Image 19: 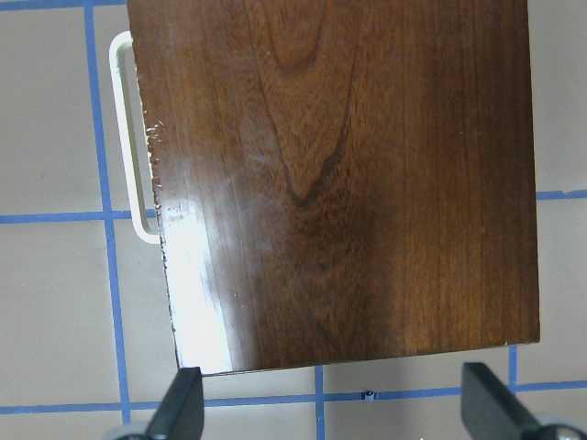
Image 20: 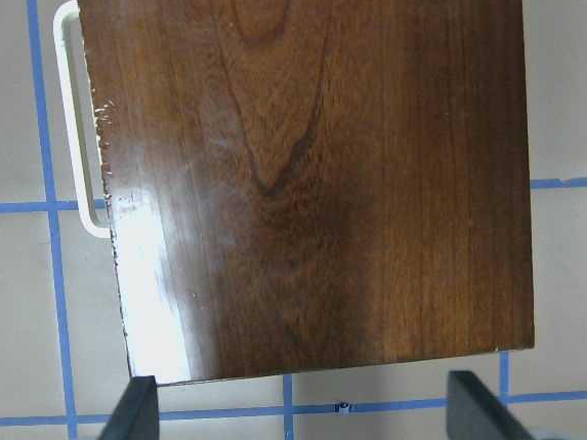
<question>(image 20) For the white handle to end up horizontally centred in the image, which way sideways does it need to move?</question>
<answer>Right.</answer>
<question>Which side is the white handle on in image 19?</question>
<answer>Left.</answer>
